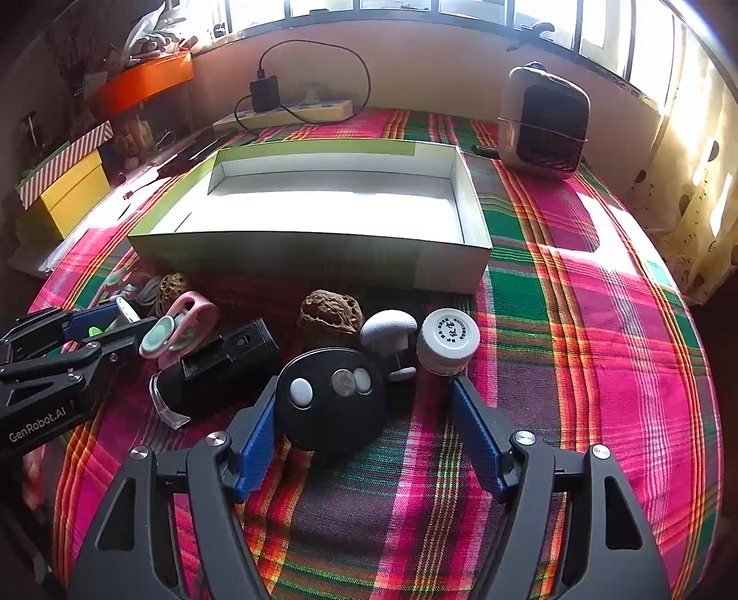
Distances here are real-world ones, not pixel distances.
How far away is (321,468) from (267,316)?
8.5 cm

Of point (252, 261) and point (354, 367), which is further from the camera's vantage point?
point (252, 261)

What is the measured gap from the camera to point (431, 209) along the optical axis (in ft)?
0.678

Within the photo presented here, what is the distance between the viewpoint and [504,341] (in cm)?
13.7

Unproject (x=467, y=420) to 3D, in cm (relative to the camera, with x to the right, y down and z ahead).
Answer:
(3.6, 4.0, 9.2)

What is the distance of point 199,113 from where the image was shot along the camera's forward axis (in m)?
0.459

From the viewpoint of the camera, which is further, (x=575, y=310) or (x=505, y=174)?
(x=505, y=174)

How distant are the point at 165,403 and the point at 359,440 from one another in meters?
0.086

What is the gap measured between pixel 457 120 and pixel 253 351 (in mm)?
513

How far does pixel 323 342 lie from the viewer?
120 mm

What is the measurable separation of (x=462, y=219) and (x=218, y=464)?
20.2 cm

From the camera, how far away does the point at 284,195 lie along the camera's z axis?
0.224 meters

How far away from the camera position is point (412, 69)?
375 mm

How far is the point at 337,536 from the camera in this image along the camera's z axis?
0.274 feet

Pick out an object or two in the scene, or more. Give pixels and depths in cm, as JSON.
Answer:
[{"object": "white jar cap", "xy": [448, 335], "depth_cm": 12.0}, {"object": "black oval remote", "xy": [330, 399], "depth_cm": 10.3}, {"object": "grey mushroom knob", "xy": [388, 328], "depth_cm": 11.8}, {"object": "small heater", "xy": [544, 125], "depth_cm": 21.5}]

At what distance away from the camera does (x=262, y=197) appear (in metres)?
0.225

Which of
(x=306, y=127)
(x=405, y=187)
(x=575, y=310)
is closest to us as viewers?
(x=575, y=310)

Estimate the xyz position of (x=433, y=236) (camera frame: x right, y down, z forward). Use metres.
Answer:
(0.046, -0.050, 0.186)
